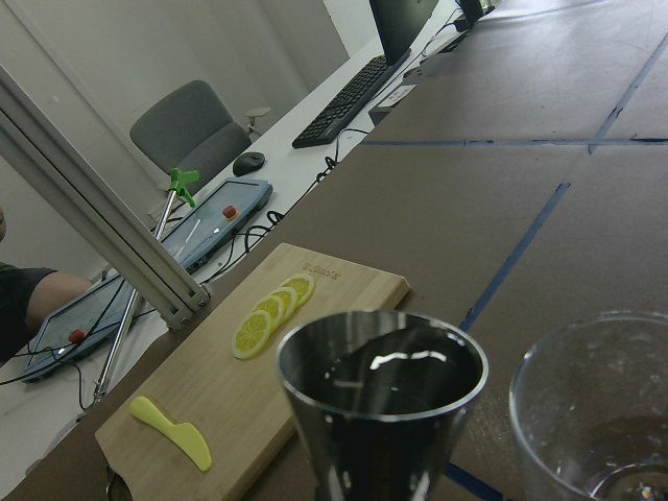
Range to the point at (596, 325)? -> around 16.6cm
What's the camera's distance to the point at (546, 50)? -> around 75.8cm
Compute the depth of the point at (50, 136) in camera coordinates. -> around 53.2cm
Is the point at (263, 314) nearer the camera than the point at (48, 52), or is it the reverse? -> the point at (263, 314)
